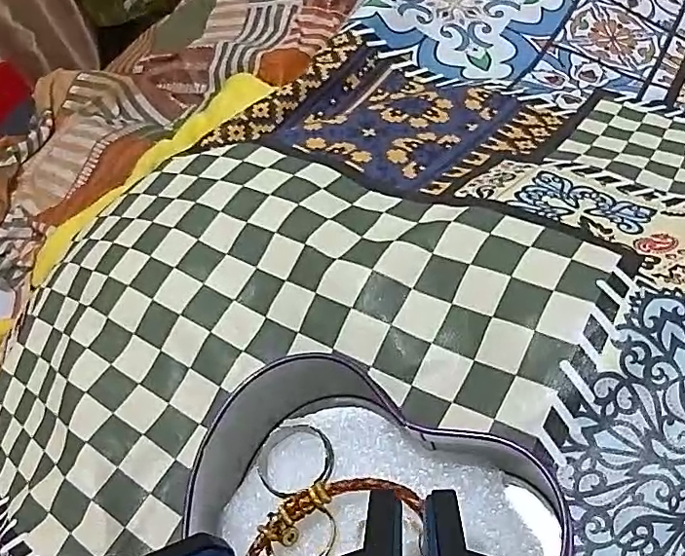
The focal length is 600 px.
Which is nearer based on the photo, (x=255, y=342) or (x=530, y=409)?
(x=530, y=409)

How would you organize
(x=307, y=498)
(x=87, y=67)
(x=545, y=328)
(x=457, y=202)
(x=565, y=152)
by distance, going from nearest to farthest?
(x=307, y=498) < (x=545, y=328) < (x=457, y=202) < (x=565, y=152) < (x=87, y=67)

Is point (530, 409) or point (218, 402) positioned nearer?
point (530, 409)

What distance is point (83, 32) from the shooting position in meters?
1.531

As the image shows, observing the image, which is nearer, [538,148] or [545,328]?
[545,328]

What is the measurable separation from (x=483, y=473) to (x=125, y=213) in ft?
0.660

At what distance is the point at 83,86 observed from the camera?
2.742 ft

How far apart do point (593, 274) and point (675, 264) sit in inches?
1.22

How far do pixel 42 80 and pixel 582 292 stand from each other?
3.206ft

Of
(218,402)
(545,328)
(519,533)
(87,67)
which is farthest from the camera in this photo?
(87,67)

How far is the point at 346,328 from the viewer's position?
0.198 meters

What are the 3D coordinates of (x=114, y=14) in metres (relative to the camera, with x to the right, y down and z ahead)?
(-0.626, -0.732, 1.452)

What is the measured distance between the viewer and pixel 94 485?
0.184 m

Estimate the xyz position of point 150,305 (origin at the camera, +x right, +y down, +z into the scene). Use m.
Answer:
(-0.073, 0.009, 0.222)

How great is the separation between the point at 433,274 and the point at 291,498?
88 mm

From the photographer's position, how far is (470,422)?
0.169 meters

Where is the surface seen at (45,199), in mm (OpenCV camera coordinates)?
(-374, -109, 692)

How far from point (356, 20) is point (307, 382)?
257 mm

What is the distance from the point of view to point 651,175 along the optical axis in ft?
0.778

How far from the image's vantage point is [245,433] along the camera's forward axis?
0.538 ft

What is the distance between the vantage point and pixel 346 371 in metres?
0.164

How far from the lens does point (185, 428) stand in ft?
0.650

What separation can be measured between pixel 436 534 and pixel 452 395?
0.259ft
